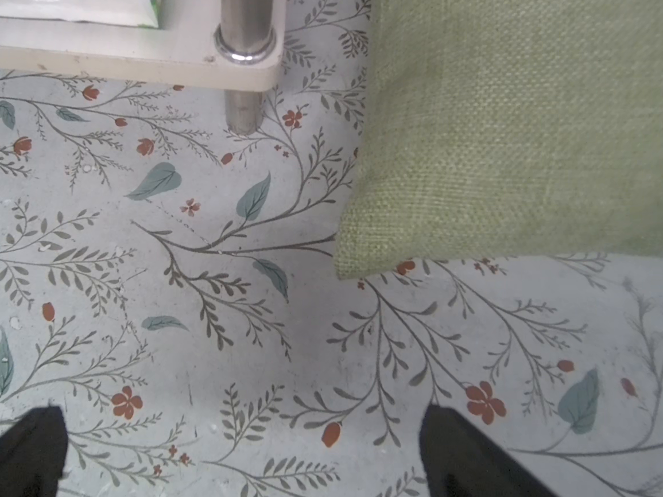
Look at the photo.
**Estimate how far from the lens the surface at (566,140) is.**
~153 millimeters

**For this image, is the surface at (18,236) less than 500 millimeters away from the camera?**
yes

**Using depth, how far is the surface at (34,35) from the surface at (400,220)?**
~192 millimeters

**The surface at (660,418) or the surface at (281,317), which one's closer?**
the surface at (281,317)

